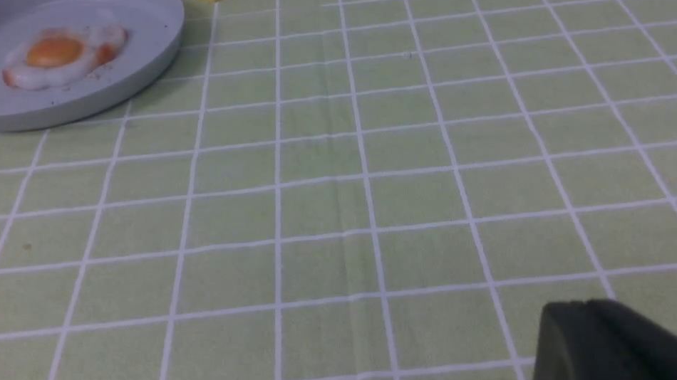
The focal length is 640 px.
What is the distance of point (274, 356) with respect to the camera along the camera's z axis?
27.0cm

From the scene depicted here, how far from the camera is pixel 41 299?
30.2 cm

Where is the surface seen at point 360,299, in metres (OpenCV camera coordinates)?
(0.010, 0.049, 0.287)

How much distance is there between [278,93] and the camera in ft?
1.34

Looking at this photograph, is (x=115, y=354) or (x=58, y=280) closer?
(x=115, y=354)

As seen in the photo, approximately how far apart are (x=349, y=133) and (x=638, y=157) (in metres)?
0.15

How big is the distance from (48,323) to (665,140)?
0.32 meters

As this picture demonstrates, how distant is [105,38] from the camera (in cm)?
45.9

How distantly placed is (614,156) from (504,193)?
0.211 ft

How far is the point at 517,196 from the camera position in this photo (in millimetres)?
327

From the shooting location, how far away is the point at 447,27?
449 millimetres

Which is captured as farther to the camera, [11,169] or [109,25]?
[109,25]

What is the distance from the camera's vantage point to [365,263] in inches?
11.89

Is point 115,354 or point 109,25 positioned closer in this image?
point 115,354

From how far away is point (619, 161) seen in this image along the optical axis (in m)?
0.34

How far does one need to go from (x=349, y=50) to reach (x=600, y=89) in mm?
160

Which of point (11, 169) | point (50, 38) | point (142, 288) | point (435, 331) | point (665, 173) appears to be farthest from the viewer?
point (50, 38)

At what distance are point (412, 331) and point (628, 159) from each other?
0.512 ft

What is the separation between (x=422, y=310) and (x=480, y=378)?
3.9cm

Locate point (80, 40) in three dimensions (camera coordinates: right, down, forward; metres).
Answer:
(-0.184, -0.107, 0.461)

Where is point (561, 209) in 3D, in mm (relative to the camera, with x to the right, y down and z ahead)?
(108, 10, 317)

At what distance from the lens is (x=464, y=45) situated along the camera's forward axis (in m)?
0.43

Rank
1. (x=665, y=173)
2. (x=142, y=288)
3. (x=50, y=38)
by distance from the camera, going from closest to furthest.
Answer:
(x=142, y=288) → (x=665, y=173) → (x=50, y=38)
